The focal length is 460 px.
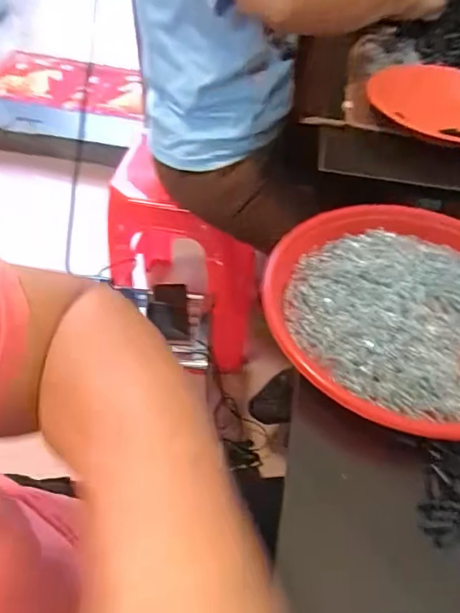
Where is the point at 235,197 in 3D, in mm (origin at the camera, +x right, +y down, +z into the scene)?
(17, -185, 878)

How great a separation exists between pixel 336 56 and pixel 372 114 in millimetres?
298

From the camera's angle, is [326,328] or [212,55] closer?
[326,328]

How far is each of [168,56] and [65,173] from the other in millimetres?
1280

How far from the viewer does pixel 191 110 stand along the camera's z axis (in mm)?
851

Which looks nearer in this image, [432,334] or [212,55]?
[432,334]

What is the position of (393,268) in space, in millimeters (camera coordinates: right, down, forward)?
(143, -29, 397)

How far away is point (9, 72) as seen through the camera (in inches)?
99.88

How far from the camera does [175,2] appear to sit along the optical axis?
0.774 meters

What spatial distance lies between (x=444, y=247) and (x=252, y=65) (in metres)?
0.568

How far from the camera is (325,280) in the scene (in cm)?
39.2

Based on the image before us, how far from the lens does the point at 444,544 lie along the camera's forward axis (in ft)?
0.833

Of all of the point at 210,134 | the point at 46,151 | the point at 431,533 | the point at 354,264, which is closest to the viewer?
the point at 431,533

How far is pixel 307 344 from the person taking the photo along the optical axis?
0.354 meters

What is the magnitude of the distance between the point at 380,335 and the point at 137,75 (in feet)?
7.947

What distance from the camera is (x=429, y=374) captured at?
32.0cm

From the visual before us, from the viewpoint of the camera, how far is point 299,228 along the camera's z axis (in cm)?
42.0

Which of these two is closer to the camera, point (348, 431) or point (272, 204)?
point (348, 431)

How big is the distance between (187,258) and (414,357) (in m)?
1.358

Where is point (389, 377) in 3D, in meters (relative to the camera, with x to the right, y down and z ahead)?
(0.118, 0.054, 0.324)

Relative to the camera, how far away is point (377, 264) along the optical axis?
40.0 centimetres

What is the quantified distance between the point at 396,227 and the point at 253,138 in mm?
499

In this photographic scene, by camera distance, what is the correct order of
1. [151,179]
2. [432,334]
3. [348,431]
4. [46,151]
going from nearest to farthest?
[348,431] → [432,334] → [151,179] → [46,151]
